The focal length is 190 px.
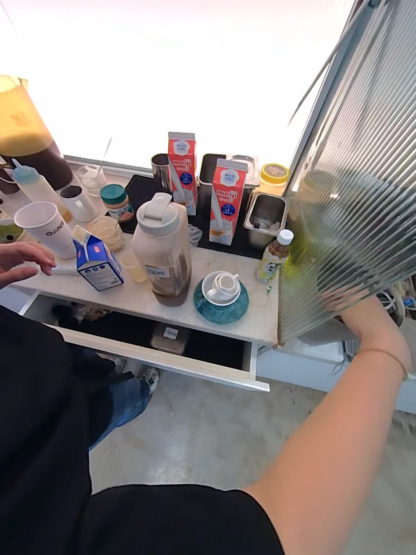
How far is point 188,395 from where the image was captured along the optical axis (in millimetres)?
1042

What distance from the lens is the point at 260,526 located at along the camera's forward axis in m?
0.14

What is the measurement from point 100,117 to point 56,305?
637 millimetres

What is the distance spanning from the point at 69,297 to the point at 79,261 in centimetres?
14.1

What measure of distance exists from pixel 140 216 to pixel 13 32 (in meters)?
0.67

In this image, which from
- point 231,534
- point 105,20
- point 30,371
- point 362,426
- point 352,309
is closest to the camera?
point 231,534

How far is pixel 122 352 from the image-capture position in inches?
19.26

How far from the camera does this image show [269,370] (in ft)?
3.32

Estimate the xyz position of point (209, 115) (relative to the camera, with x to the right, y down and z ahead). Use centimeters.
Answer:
(0.4, -40.0, 46.0)

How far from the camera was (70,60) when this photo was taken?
0.47 m

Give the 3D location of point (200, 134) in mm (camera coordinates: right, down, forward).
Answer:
(-23, -424, 549)

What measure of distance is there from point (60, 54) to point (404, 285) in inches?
54.75

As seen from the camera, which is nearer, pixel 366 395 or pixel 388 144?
pixel 366 395

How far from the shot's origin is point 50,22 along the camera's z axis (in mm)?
412

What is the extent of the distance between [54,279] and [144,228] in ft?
1.28

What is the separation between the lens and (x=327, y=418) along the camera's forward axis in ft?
0.64

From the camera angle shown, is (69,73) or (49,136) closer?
(69,73)

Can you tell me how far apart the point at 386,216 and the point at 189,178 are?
2.053 ft

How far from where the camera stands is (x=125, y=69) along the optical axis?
16.28 inches

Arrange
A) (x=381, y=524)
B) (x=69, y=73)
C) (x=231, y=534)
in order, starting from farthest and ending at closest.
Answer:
(x=381, y=524), (x=69, y=73), (x=231, y=534)

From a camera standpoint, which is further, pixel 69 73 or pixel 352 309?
pixel 69 73

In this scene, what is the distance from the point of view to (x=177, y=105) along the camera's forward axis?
459 mm

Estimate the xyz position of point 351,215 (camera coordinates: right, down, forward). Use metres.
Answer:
(0.516, -0.221, 0.665)
